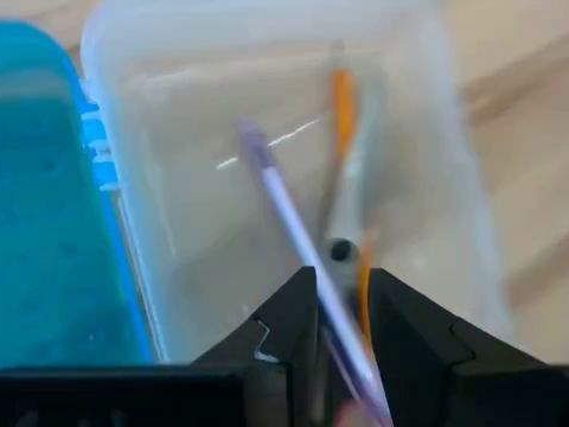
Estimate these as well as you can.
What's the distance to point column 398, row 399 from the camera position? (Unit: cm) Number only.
7.5

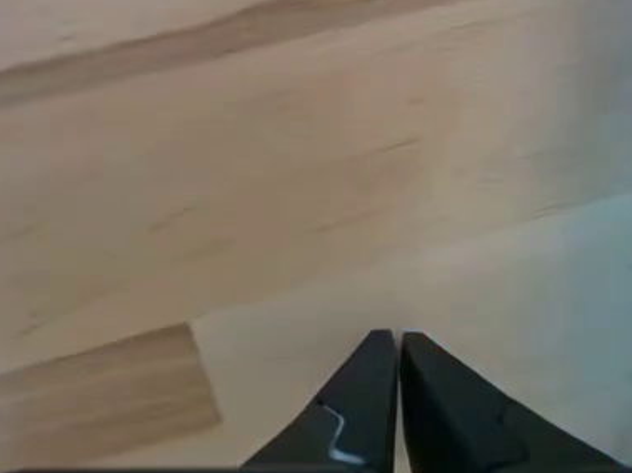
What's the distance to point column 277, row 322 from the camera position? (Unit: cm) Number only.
10.4

